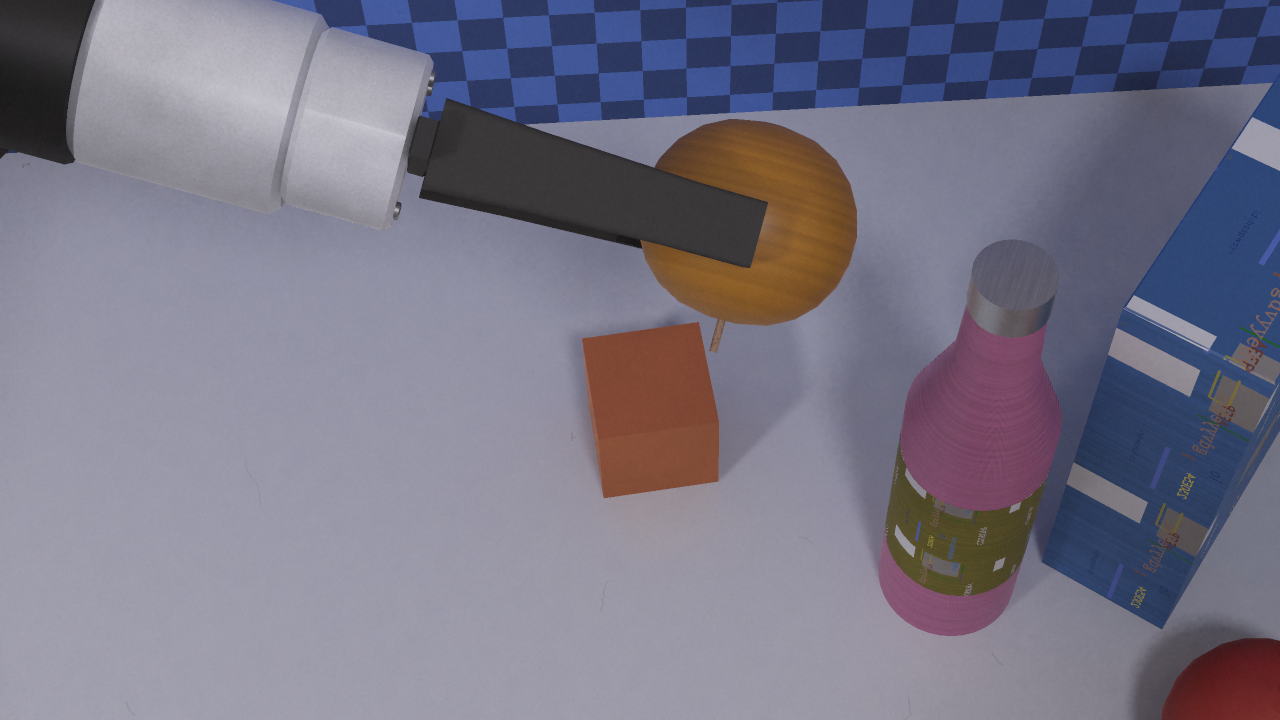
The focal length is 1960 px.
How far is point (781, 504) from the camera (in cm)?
89.1
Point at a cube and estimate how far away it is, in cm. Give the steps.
Position in the image: (652, 409)
Endpoints: (641, 330), (664, 488)
Apparent size = sqrt((664 - 641)**2 + (488 - 330)**2) = 160 px
Real size ~ 7.3 cm
Depth = focal length * real size / apparent size = 1960 * 7.3 / 160 = 89.4 cm
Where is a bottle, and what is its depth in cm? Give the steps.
Position in the image: (975, 451)
Endpoints: (902, 424), (1055, 450)
Apparent size = sqrt((1055 - 902)**2 + (450 - 424)**2) = 155 px
Real size ~ 5.8 cm
Depth = focal length * real size / apparent size = 1960 * 5.8 / 155 = 73.3 cm
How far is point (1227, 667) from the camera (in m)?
0.770
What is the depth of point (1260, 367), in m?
0.686
